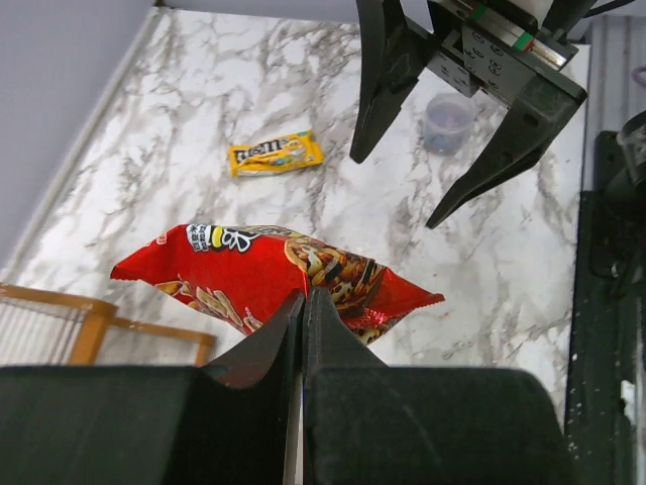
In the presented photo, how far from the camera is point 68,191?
1.946ft

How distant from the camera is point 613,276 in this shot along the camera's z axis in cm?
43.9

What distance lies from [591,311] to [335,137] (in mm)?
385

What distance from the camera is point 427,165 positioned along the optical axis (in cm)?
52.9

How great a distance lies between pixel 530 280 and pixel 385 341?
183mm

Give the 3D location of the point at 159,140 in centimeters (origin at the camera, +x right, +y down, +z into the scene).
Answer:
(-25.6, -16.4, 60.5)

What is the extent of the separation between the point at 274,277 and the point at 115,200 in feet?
1.704

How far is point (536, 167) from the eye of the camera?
50.8 centimetres

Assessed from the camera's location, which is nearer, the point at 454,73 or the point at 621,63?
the point at 454,73

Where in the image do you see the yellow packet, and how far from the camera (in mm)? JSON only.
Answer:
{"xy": [275, 154], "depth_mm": 538}

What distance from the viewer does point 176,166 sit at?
583mm

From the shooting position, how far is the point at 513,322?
0.442 meters

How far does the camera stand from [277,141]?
0.546 meters

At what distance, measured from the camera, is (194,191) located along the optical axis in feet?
1.843

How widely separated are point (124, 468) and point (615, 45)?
0.744 m

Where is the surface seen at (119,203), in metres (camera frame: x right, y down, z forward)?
(-0.301, -0.064, 0.572)

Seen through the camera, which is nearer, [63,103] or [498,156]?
[498,156]

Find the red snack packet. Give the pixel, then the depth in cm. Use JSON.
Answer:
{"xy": [252, 273], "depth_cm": 15.7}
